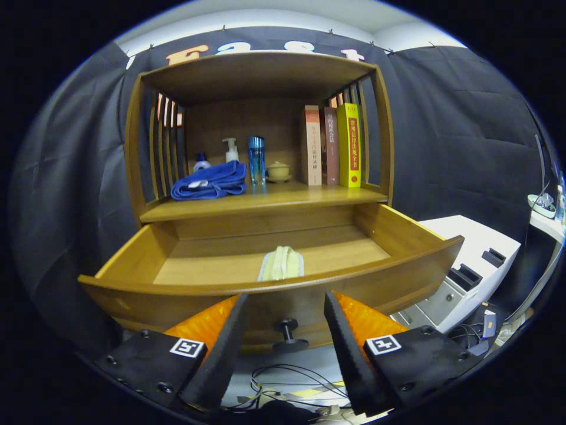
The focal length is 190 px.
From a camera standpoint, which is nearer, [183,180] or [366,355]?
[366,355]

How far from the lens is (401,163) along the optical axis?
94.2 cm

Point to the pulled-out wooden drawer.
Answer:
(148,289)

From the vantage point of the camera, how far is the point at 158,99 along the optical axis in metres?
0.350

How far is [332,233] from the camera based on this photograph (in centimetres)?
49.1

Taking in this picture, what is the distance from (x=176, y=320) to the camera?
153 millimetres

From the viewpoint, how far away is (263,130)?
63.6 cm

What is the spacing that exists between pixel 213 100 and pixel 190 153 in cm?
24.4

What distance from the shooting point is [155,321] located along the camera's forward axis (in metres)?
0.152

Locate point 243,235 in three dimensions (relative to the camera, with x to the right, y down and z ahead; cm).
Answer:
(-10.4, 6.9, 49.5)

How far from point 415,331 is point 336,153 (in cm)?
54.9

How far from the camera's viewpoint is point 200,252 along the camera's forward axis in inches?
16.35

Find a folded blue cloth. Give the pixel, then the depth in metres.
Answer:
(210,182), 0.448 metres

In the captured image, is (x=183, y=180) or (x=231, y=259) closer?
(x=231, y=259)

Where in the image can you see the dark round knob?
[288,336]

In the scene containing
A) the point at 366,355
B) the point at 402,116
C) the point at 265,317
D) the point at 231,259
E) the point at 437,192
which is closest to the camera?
the point at 366,355

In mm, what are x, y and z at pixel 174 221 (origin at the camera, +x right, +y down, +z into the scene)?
(-282, 24, 445)

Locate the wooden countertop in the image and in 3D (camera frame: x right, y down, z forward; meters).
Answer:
(279, 200), at (-0.008, -0.028, 0.390)

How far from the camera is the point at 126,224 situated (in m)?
0.791

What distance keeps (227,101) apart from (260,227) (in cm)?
54.2

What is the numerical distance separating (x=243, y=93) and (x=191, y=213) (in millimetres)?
509
